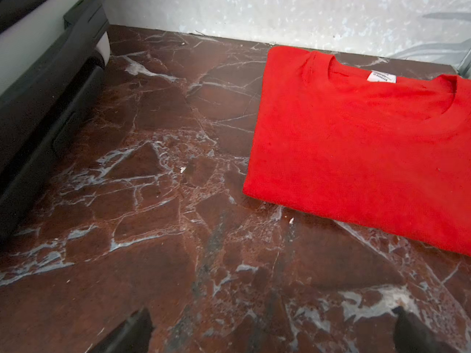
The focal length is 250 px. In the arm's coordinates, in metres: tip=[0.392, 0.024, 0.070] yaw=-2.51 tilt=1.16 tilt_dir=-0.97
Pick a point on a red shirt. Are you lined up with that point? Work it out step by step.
Red shirt: at (393, 157)
Where the gripper would land if lowered straight down: (257, 349)
Error right in the image: about 0.121 m
Error up in the image: about 0.138 m
Image right, in the arm's axes = (cos(yaw), sin(yaw)) = (cos(-2.51), sin(-2.51)) = (-0.807, -0.590)
Image up, in the arm's axes = (-sin(yaw), cos(yaw)) = (0.590, -0.807)
Move = error right * image right + error up * image up = 0.121 * (-0.807, -0.590) + 0.138 * (0.590, -0.807) = (-0.016, -0.183) m
New position = tip + move = (0.392, 0.024) + (-0.016, -0.183) = (0.376, -0.159) m
Distance to move = sqrt((-0.016)^2 + (-0.183)^2) = 0.184 m
Lined up (within 0.02 m)? 0.184 >= 0.02, so no
